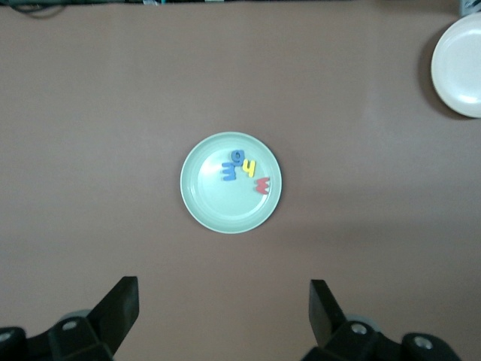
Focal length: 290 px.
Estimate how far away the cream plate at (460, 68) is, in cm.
55.7
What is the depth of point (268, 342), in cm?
61.5
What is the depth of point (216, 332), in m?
0.616
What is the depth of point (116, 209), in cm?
60.6
